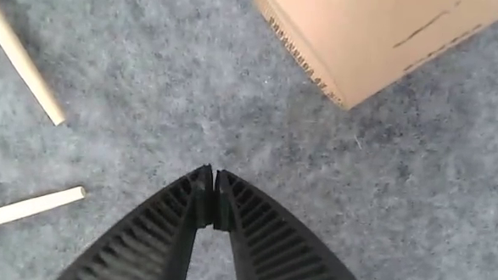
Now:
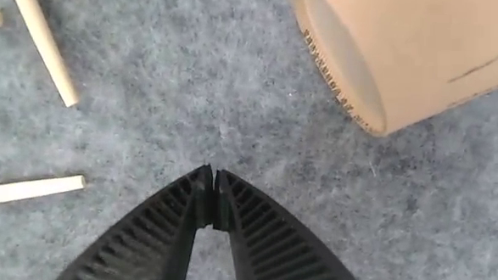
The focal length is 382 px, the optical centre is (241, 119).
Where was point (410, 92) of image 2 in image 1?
[358, 62]
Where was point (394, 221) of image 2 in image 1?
[387, 189]
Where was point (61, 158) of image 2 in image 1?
[60, 173]
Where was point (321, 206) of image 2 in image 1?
[313, 185]
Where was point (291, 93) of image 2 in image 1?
[267, 80]
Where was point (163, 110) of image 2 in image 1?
[146, 115]
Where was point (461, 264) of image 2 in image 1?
[464, 223]
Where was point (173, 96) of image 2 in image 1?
[154, 100]
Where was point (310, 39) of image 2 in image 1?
[276, 26]
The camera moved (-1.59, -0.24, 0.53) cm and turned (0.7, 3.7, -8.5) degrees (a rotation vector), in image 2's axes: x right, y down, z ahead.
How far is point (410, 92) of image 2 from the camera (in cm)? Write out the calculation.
Same point in image 1: (358, 62)
Lens distortion: small
With the camera's turn undone = (358, 62) rotated by (-0.7, -3.7, 8.5) degrees = (338, 83)
Shift in x = 338 − 410 = -72 px
Pixels from centre = 338 − 241 = 97 px
Depth = (focal length × move right − pixels from centre × move ahead) / shift = (382 × (-1.59) − 97 × 0.53) / (-72) = (-607.38 − 51.41) / (-72) = -658.79 / (-72) = 9.1 cm
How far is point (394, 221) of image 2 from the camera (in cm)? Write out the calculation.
Same point in image 1: (387, 189)
Lens distortion: small
With the camera's turn undone = (387, 189) rotated by (-0.7, -3.7, 8.5) degrees = (348, 211)
Shift in x = 348 − 394 = -46 px
Pixels from centre = 348 − 241 = 107 px
Depth = (focal length × move right − pixels from centre × move ahead) / shift = (382 × (-1.59) − 107 × 0.53) / (-46) = (-607.38 − 56.71) / (-46) = -664.09 / (-46) = 14.4 cm
